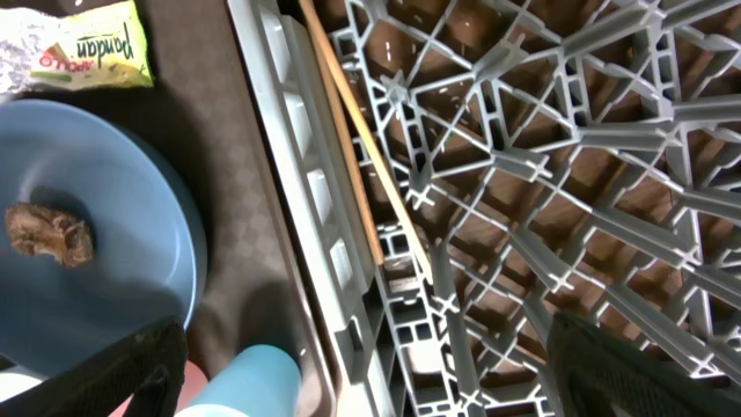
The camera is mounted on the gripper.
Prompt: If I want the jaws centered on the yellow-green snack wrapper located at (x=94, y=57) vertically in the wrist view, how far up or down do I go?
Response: Up: 5.8 centimetres

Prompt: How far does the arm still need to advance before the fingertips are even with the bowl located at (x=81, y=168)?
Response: 20.1 centimetres

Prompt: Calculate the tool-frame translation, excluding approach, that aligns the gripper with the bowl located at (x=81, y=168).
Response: Left: 22.2 centimetres / down: 2.2 centimetres

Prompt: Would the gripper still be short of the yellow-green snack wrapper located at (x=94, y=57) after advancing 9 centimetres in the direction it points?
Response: Yes

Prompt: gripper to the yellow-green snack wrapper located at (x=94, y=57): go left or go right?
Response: Left

